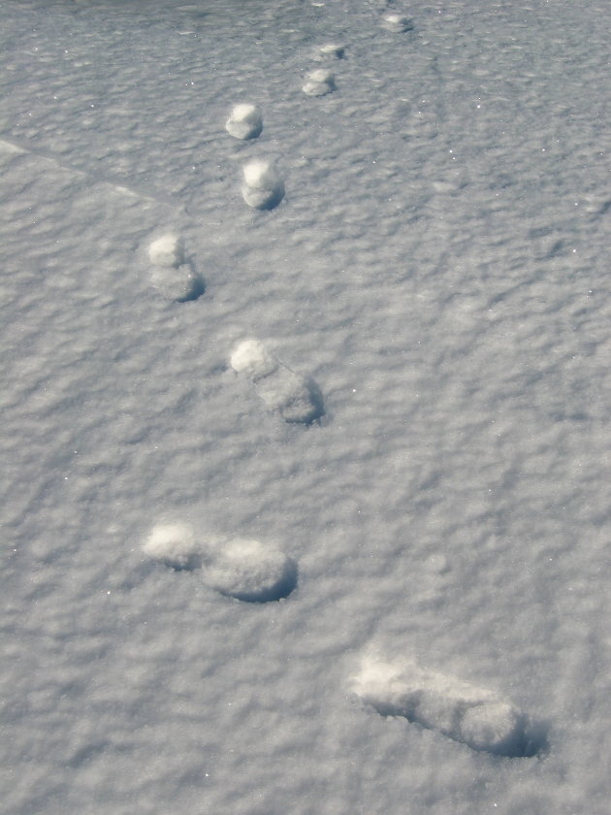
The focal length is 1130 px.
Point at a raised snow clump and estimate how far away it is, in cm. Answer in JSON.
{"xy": [448, 707], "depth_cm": 159.2}
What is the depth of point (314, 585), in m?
1.694
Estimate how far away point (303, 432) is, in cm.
186.2
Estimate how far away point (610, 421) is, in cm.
185.1
